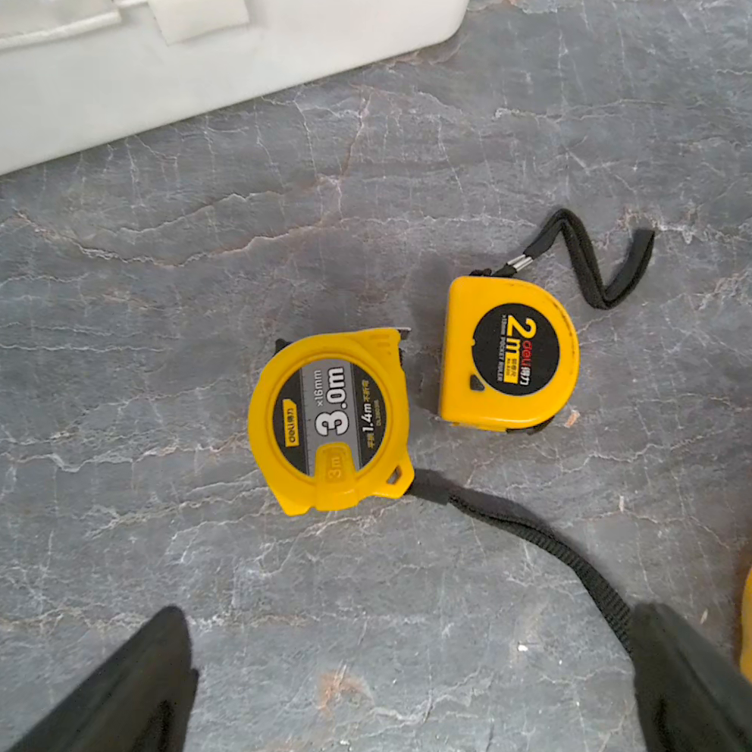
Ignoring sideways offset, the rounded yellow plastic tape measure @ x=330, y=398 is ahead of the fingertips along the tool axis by 9.4 cm.
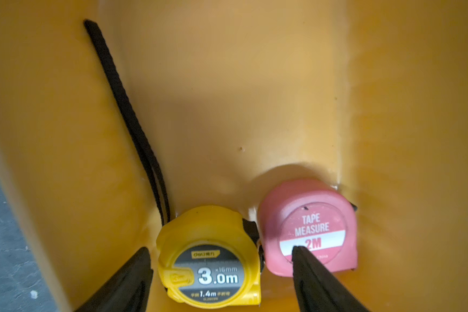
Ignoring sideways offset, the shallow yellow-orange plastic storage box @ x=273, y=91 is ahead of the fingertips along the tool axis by 5.2 cm.
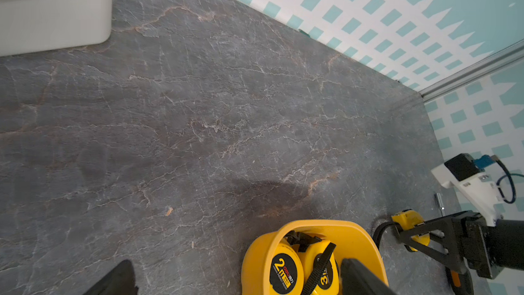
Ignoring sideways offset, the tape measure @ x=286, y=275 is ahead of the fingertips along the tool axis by 7.9 cm.
